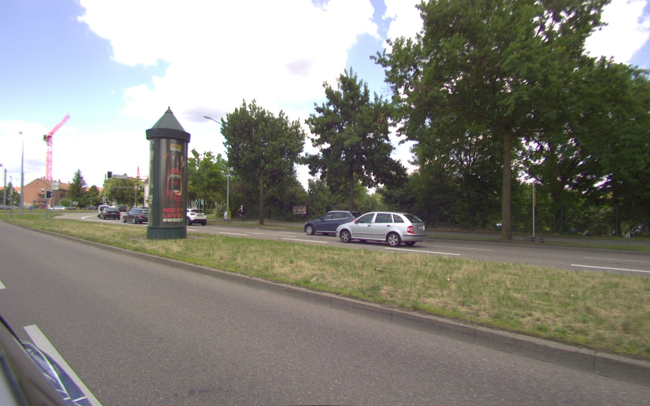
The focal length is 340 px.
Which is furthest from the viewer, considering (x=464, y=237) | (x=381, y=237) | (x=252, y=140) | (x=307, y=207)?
(x=307, y=207)

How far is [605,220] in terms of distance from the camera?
63.8 ft

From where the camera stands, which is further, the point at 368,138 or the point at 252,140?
the point at 252,140

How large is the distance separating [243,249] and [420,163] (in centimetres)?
1831

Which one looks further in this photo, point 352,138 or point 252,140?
point 252,140

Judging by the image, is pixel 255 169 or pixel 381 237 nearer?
pixel 381 237

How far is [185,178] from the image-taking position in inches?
562

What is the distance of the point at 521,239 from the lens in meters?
18.3

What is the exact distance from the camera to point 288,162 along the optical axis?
2843 centimetres

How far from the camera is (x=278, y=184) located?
3218cm

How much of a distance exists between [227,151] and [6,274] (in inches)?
1084

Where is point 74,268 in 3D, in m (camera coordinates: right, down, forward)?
(-5.95, 1.58, 8.20)

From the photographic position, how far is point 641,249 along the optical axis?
43.0 ft

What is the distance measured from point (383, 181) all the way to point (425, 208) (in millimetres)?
5443

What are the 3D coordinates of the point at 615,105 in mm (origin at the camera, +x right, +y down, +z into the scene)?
(13488, -4263, 15409)

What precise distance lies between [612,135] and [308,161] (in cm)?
1671

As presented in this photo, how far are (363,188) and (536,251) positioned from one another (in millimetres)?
19741

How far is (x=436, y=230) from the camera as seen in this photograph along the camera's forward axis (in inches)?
513

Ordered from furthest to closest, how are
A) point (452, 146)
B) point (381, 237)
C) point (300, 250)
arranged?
point (452, 146) → point (381, 237) → point (300, 250)

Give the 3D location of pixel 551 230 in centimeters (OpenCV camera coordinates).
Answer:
(1418, 171, 2071)

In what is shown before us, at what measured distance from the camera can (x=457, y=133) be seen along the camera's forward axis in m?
18.6

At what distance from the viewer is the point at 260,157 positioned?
28.5 m

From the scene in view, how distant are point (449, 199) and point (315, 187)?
13.6m
